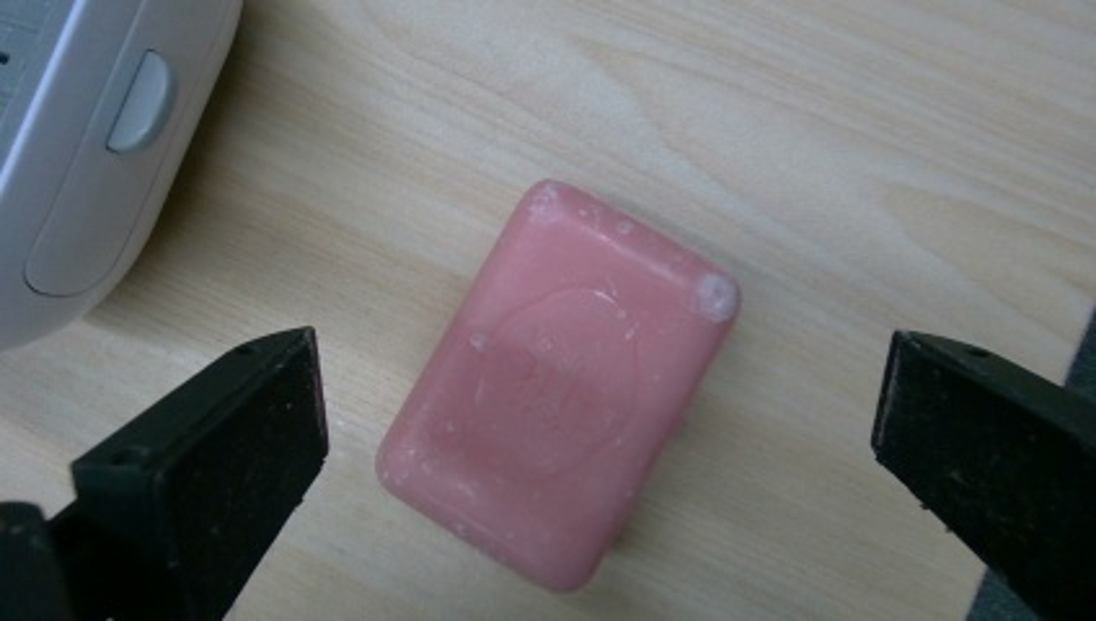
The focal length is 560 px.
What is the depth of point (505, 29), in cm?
14.8
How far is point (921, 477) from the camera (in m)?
0.082
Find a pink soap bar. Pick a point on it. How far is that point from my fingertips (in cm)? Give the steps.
Where the fingertips would meet: pixel (591, 342), depth ≈ 11.2 cm
Pink soap bar: pixel (546, 407), depth ≈ 11.4 cm
Forward = object depth − fingertip depth = 11.4 − 11.2 = 0.2 cm
Right of the fingertips ≈ -0.9 cm
Down from the fingertips ≈ 1.3 cm
Distance = √(forward² + right² + down²) = √(0.2² + (-0.9)² + 1.3²) = 1.6 cm
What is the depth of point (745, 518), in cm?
14.0
